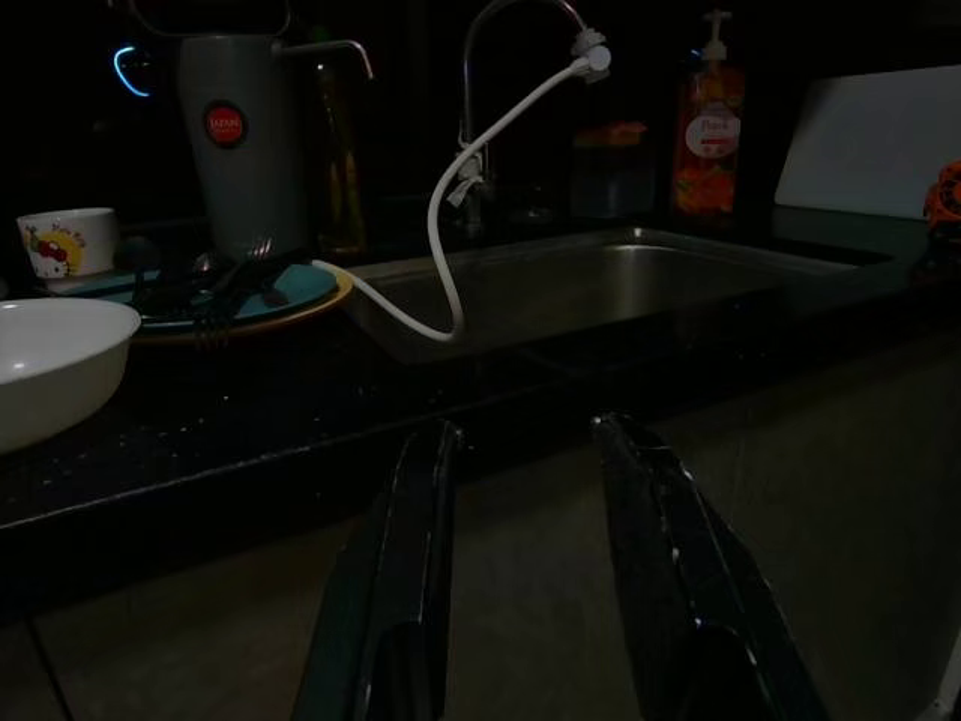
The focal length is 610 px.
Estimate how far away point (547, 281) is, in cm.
86.8
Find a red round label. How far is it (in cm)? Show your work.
Pixel: (225, 123)
Endpoints: (225, 102), (225, 146)
Size in pixels = 146 - 102 = 44 px
Physical size ~ 4.2 cm
Depth = focal length * physical size / size in pixels = 610 * 4.2 / 44 = 58.2 cm
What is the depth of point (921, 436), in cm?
63.6
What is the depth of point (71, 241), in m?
0.58
